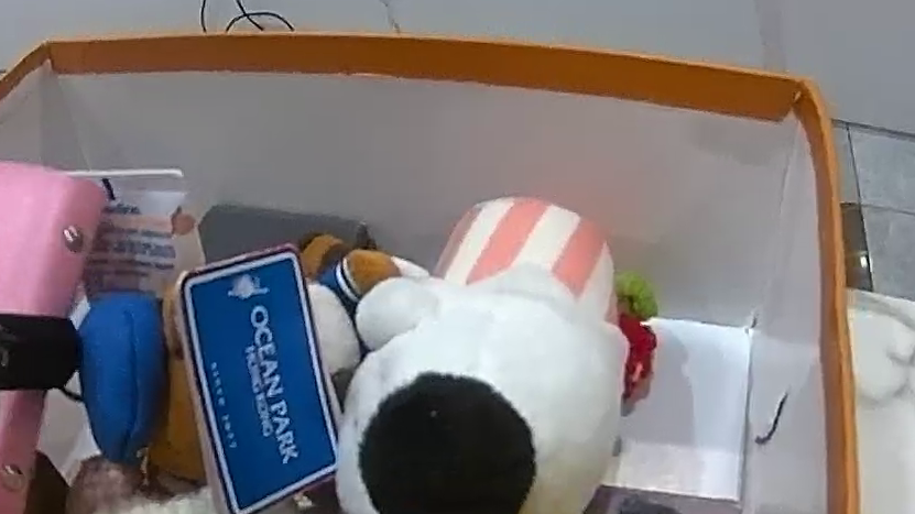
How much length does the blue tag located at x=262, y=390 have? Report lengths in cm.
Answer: At full length, the blue tag located at x=262, y=390 measures close to 5.8 cm.
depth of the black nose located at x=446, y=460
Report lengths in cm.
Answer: The black nose located at x=446, y=460 has a depth from the camera of 17.0 cm.
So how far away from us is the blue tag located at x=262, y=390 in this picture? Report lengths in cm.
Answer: The blue tag located at x=262, y=390 lies at roughly 19.0 cm from the camera.
